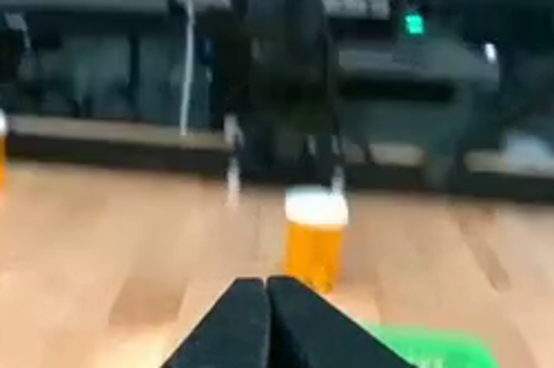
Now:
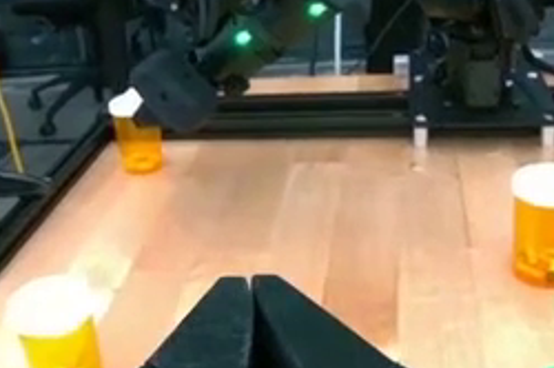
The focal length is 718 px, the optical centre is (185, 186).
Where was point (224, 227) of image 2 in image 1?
[48, 234]
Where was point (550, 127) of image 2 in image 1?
[338, 180]
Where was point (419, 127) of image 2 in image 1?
[232, 172]
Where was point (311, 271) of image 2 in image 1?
[117, 271]
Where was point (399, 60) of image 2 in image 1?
[229, 123]
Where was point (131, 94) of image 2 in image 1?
out of view
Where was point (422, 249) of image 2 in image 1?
[214, 263]
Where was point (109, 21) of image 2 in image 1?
out of view
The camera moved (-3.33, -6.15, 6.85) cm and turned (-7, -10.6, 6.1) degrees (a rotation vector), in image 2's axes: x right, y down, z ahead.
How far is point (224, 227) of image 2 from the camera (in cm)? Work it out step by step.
In image 1: (48, 234)
Lens distortion: small
With the camera's turn undone = (48, 234) rotated by (7, 10.6, -6.1) degrees = (184, 153)
Shift in y = 153 − 227 = -74 px
Pixels from centre = 153 − 186 = -33 px
Depth = (focal length × move down − pixels from centre × move ahead) / shift = (718 × (-6.15) − (-33) × 6.85) / (-74) = (-4415.7 − (-226.05)) / (-74) = -4189.65 / (-74) = 56.6 cm
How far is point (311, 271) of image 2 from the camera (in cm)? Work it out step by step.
In image 1: (117, 271)
Lens distortion: small
With the camera's turn undone = (117, 271) rotated by (7, 10.6, -6.1) degrees = (255, 182)
Shift in y = 182 − 271 = -89 px
Pixels from centre = 182 − 186 = -4 px
Depth = (focal length × move down − pixels from centre × move ahead) / shift = (718 × (-6.15) − (-4) × 6.85) / (-89) = (-4415.7 − (-27.4)) / (-89) = -4388.3 / (-89) = 49.3 cm
